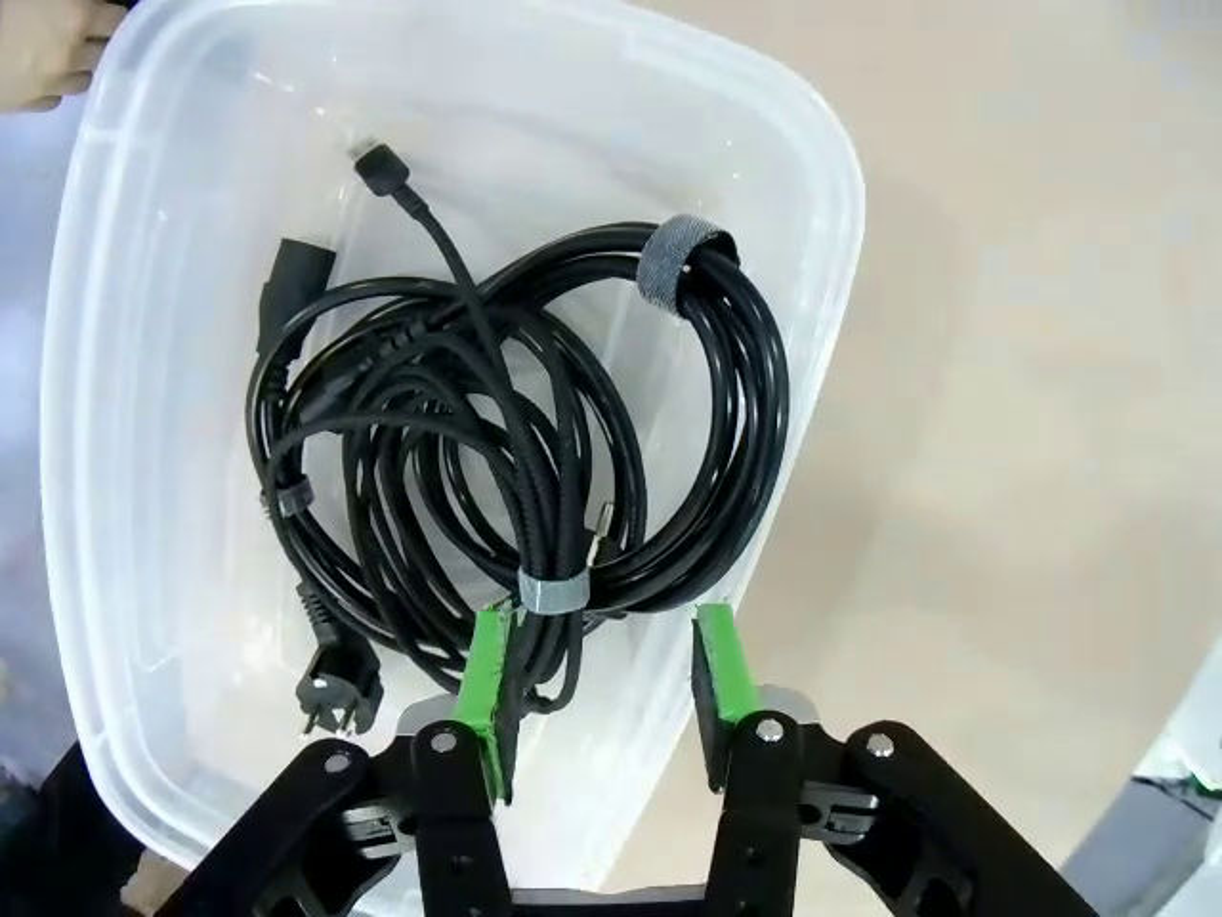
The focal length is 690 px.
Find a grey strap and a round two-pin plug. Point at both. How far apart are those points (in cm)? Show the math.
Grey strap: pixel (659, 270), depth ≈ 15.1 cm
Round two-pin plug: pixel (333, 688), depth ≈ 26.2 cm
Offset in the image plane ≈ 18.4 cm
Depth offset = 26.2 - 15.1 = 11.1 cm
Total distance = √(offset in the image plane² + depth offset²) = √(18.4² + 11.1²) = 21.5 cm
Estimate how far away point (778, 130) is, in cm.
13.8
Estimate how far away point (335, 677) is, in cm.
26.1
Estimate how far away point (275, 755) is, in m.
0.304
